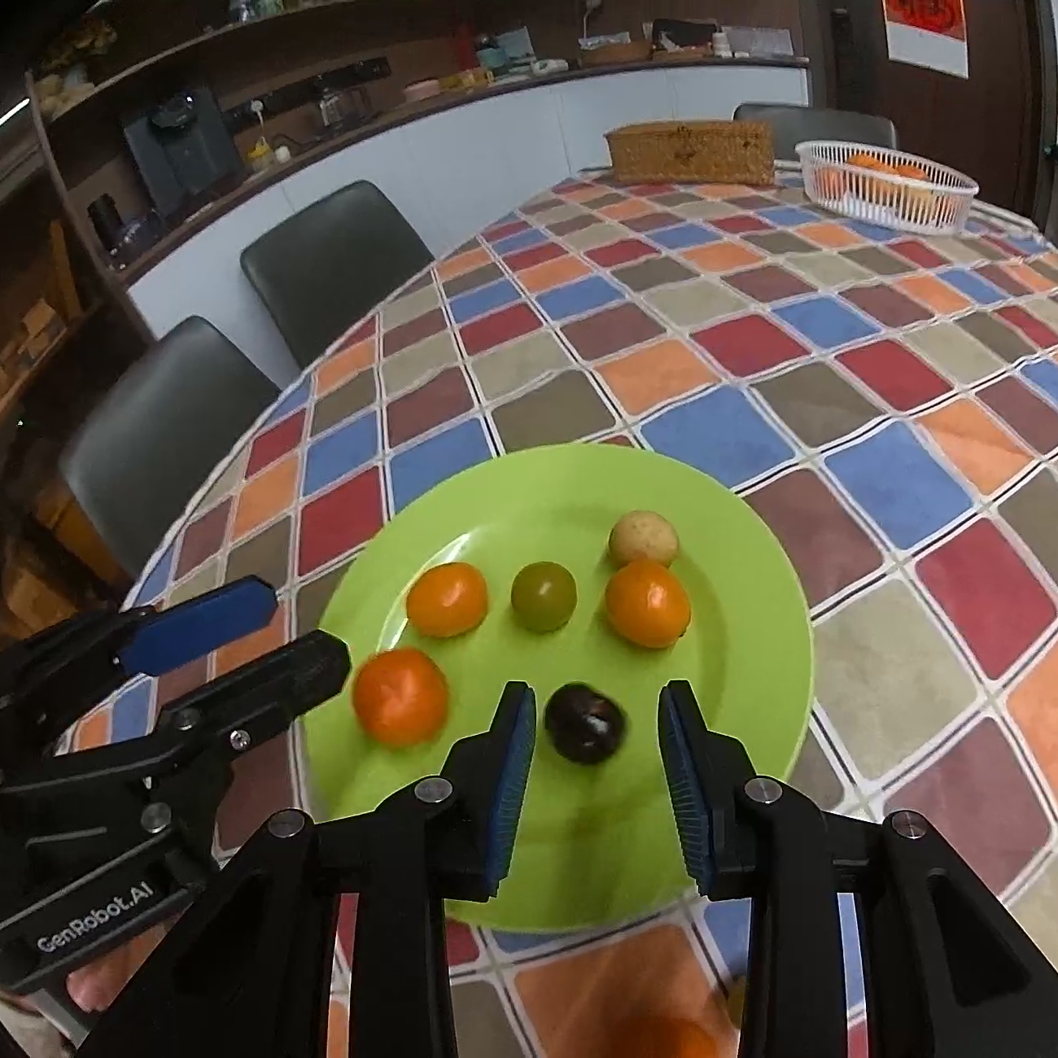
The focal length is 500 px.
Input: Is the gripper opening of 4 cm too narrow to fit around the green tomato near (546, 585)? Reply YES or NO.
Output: NO.
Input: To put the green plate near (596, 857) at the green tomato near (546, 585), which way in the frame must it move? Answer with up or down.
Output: up
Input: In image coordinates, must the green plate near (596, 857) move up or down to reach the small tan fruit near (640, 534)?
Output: up
